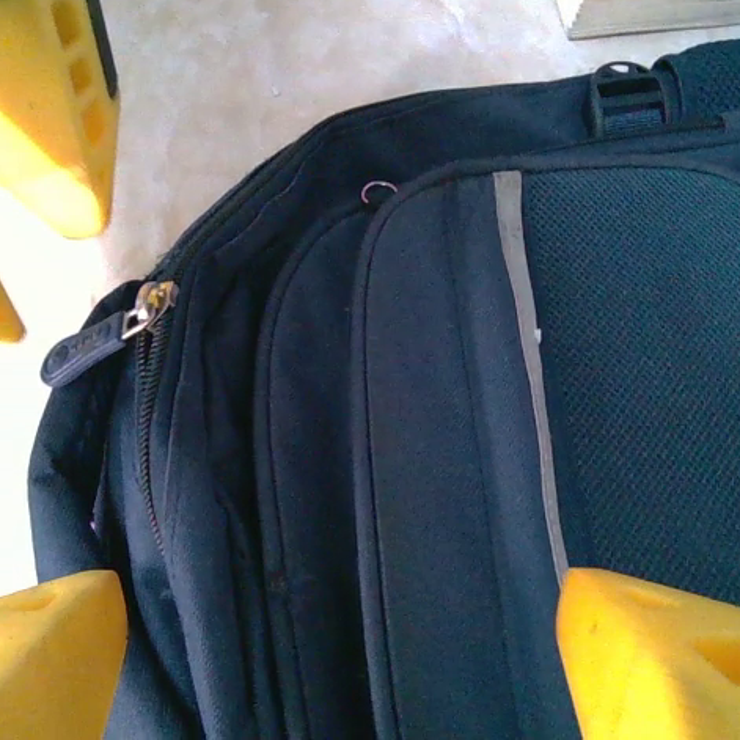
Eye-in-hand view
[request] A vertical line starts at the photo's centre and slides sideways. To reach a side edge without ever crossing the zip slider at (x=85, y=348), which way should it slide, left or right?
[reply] right
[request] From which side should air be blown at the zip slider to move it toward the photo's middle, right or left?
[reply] left
